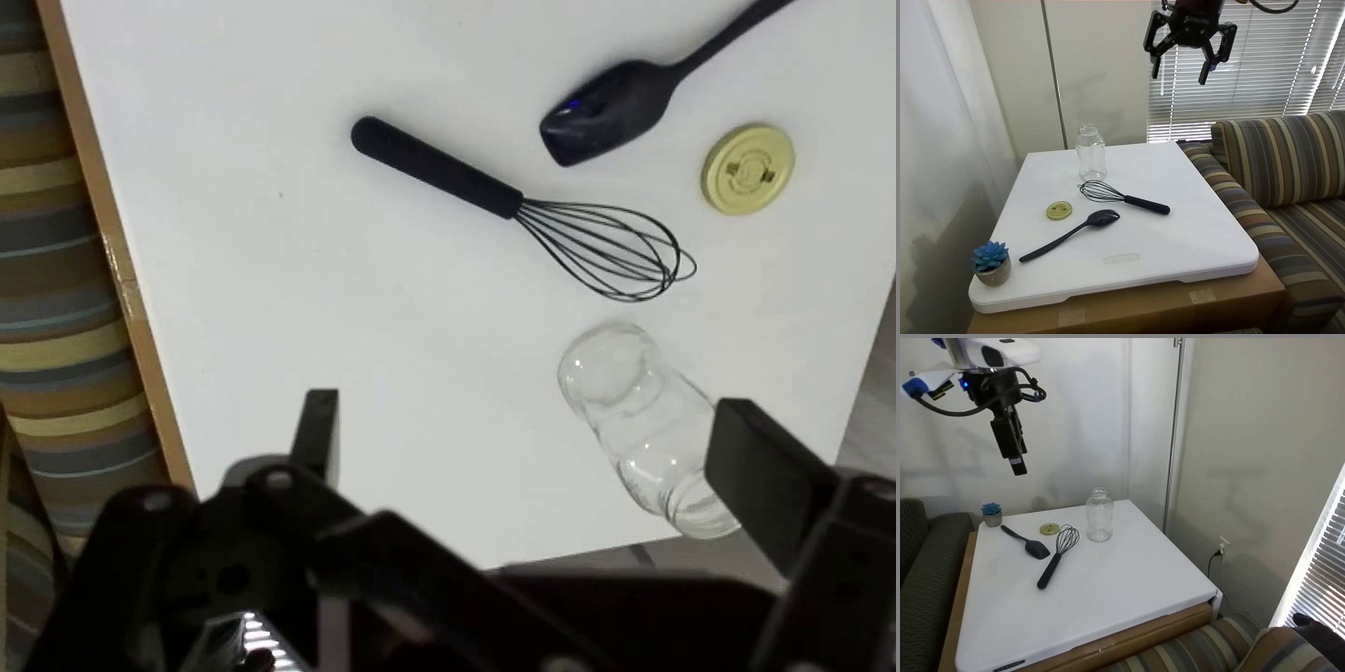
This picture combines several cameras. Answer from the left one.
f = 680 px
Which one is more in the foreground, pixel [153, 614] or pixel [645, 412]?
Pixel [153, 614]
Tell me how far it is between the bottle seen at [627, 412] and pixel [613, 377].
~8.9 cm
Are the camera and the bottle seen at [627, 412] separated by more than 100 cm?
No
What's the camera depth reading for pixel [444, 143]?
~46.2 cm
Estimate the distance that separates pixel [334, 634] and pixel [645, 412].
~40.4 cm
